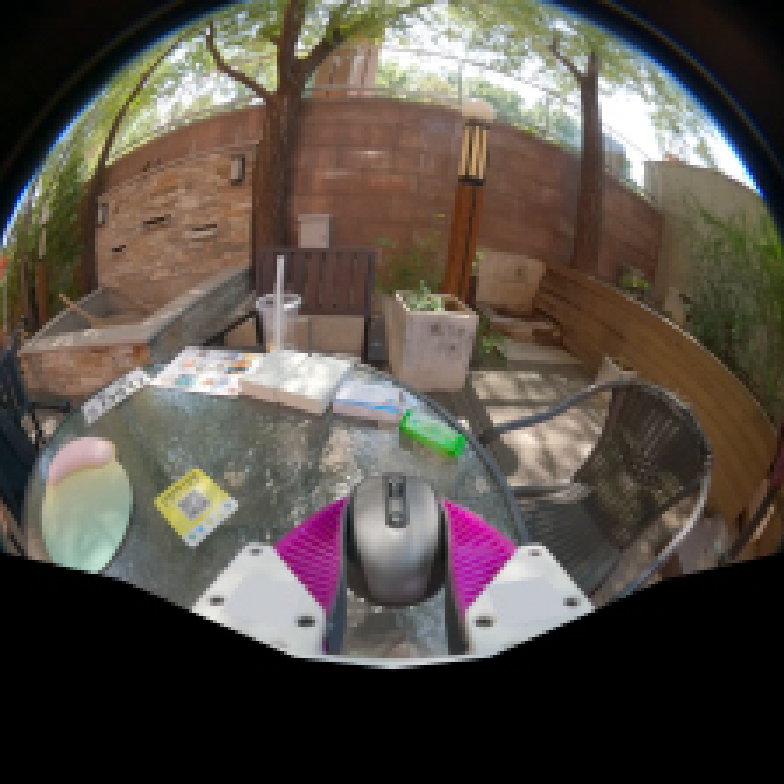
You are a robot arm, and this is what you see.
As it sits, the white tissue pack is 0.7 in tall.
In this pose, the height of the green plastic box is 0.7 in.
